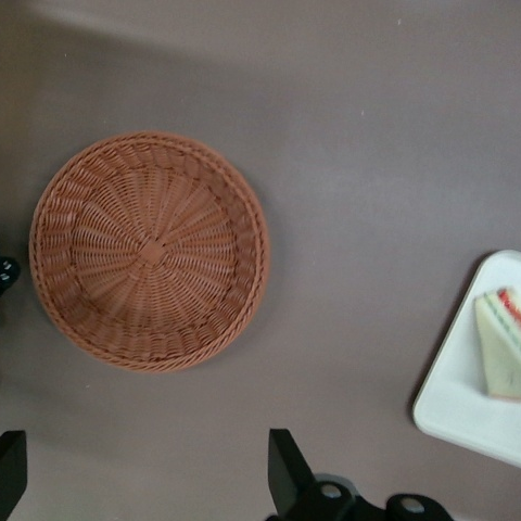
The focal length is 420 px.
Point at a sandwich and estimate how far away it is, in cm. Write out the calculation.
Position in the image: (517, 348)
Edge pixels: (509, 288), (518, 400)
Size in pixels = √((518 - 509)² + (400 - 288)²) = 112 px
Real size ≈ 14.2 cm
Depth = focal length × real size / size in pixels = 420 × 14.2 / 112 = 53.2 cm
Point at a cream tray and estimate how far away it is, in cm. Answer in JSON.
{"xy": [473, 419], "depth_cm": 56.5}
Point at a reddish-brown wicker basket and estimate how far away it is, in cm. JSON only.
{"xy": [149, 250], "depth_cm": 53.6}
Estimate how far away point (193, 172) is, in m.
0.511
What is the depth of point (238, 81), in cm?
51.8
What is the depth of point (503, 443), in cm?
56.8
